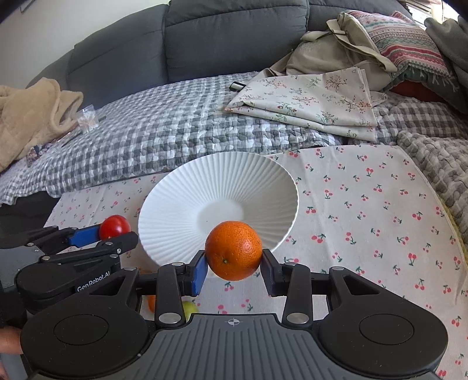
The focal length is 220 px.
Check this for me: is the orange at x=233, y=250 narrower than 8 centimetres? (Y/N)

Y

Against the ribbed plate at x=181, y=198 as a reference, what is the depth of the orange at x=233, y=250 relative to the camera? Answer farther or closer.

closer

